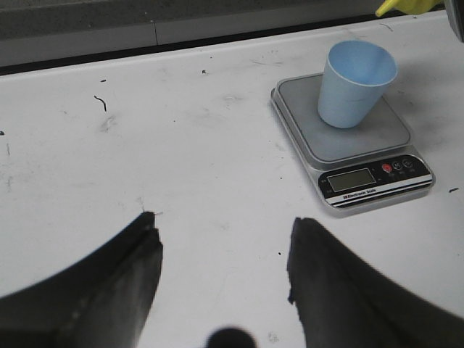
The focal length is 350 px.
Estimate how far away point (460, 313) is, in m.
0.355
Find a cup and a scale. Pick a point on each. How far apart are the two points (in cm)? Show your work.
Cup: at (359, 70), depth ≈ 42.7 cm
Scale: at (365, 167), depth ≈ 42.6 cm
Offset across the image ≈ 11.5 cm
Depth offset = 42.7 - 42.6 = 0.1 cm
Distance = √(offset across the image² + depth offset²) = √(11.5² + 0.1²) = 11.5 cm
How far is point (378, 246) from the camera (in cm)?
39.2
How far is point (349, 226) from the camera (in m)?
0.404
